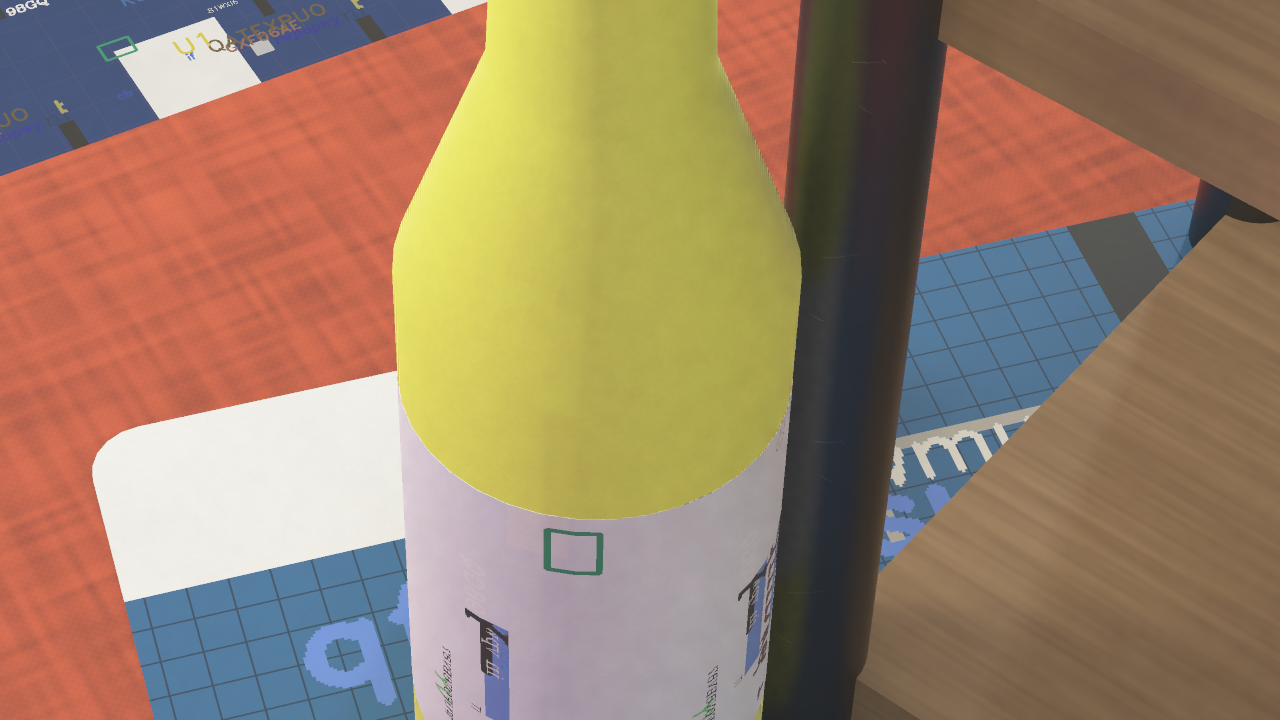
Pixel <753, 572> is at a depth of 48cm.
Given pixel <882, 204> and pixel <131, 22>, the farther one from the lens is pixel <131, 22>.
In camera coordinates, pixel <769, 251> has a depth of 44cm.
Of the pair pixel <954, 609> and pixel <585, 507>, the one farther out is pixel <954, 609>.
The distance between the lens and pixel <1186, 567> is 57cm.
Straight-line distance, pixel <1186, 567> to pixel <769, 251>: 17cm.
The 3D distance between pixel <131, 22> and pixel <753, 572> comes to 140cm.
